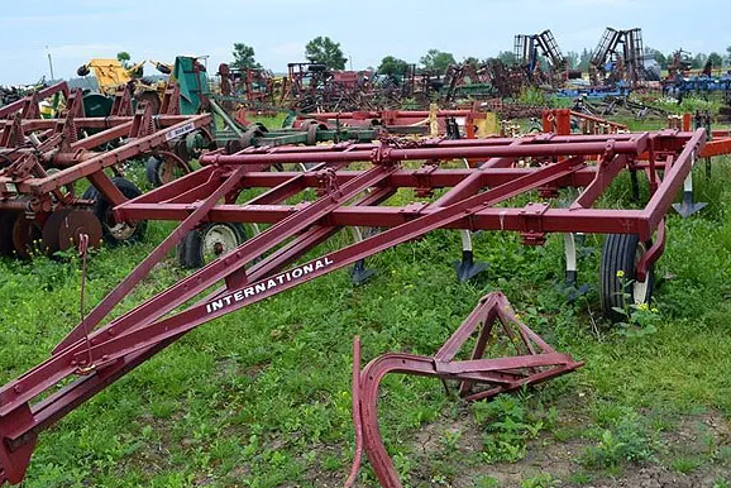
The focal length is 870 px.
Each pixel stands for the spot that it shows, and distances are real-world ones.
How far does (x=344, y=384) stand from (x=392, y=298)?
5.14 feet

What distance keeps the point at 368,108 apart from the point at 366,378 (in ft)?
69.5

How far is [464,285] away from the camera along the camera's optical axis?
6565mm

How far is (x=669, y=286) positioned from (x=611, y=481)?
2641 mm

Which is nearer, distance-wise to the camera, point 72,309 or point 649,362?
point 649,362

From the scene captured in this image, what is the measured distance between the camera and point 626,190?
8518 mm

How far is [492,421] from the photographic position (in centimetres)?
440

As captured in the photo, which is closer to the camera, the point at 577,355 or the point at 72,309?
the point at 577,355

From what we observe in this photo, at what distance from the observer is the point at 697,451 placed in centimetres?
395

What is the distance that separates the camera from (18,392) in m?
3.89

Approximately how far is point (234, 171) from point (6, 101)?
38.8ft

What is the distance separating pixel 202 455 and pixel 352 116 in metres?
10.00

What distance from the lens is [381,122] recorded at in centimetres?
1241

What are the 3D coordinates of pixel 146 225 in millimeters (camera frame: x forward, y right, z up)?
(9263, -2335, 195)

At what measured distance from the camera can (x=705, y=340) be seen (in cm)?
522

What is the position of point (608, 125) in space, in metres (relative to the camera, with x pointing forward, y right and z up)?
(11.09, 3.12, 1.52)

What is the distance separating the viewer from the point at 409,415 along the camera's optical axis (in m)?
4.48

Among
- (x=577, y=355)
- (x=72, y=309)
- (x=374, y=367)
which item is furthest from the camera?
(x=72, y=309)

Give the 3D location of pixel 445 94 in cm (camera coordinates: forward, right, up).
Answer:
(2934, 272, 507)

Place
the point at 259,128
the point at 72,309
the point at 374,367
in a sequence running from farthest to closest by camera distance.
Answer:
the point at 259,128 → the point at 72,309 → the point at 374,367

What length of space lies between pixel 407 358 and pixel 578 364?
1.25 m

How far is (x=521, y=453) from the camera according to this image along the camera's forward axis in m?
4.06

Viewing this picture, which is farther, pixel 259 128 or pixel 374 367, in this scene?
pixel 259 128
